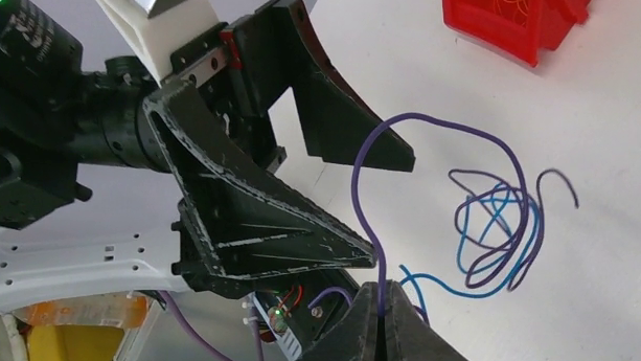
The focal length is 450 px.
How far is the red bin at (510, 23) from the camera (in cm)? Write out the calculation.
Real size ≈ 12.5 cm
Edges: (445, 22), (582, 22)
Size in the image = 582 − 445 = 137 px
Distance from the camera = focal length × real size / size in the image = 450 × 12.5 / 137 = 41.1 cm
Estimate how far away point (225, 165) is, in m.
0.19
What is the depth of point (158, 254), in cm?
45.2
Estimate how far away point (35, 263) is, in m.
0.42
